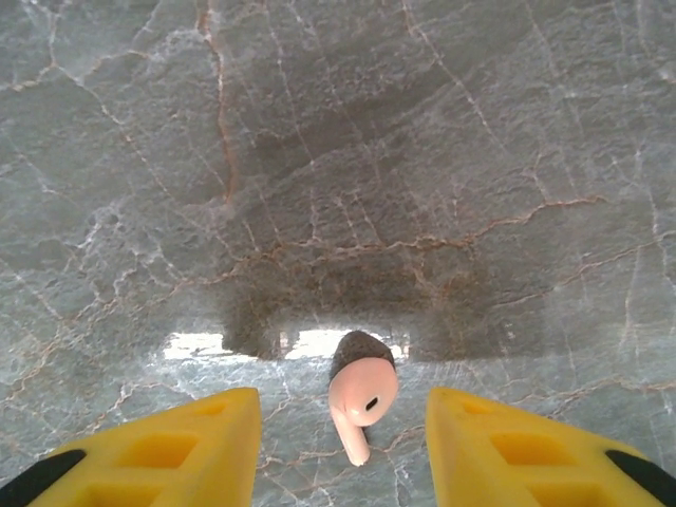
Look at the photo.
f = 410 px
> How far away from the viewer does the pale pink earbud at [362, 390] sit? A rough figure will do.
Maybe 10 cm.
